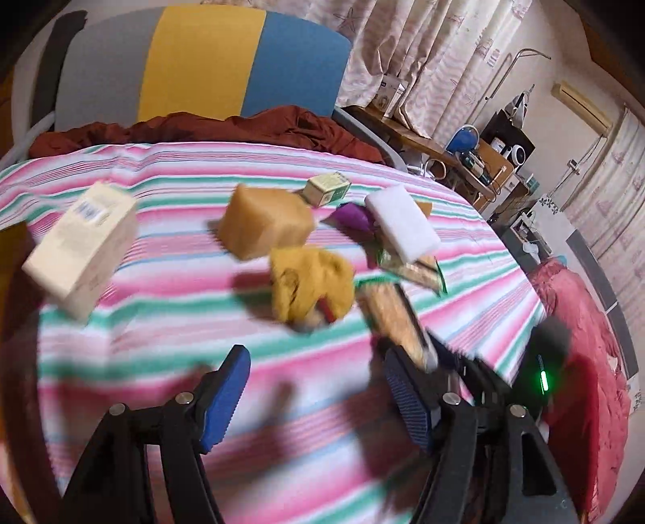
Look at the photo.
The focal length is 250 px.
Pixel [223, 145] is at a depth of 13.0 in.
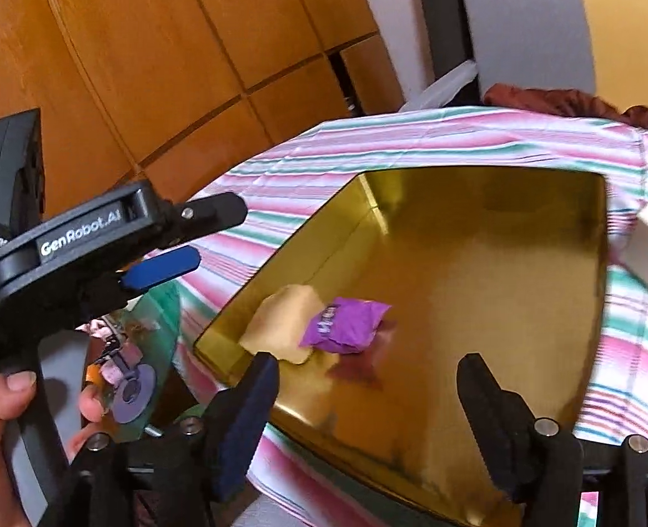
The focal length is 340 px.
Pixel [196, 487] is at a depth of 2.2 in.
